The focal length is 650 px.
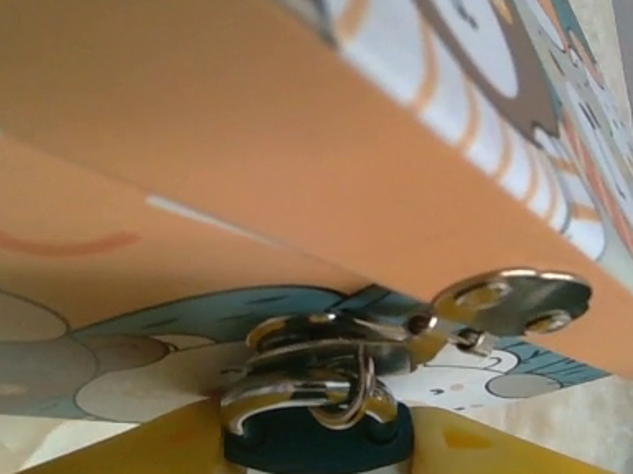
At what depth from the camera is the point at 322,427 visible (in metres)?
0.08

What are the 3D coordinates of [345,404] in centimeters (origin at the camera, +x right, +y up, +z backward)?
(0.3, -2.0, -7.8)

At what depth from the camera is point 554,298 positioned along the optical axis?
0.06 metres

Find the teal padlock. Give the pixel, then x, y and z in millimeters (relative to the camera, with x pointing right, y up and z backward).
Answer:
(312, 464), at (0, -28, -80)

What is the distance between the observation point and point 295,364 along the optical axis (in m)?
0.08

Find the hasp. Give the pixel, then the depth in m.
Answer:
[506, 298], 0.062 m

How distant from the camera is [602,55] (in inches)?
20.43

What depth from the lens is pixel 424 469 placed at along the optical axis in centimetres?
7.6

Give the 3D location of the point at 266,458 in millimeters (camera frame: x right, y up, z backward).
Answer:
(-6, -27, -82)

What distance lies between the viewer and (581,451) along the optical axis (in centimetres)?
38.0

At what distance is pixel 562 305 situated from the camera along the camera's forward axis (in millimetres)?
65

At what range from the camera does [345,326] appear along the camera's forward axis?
74 millimetres
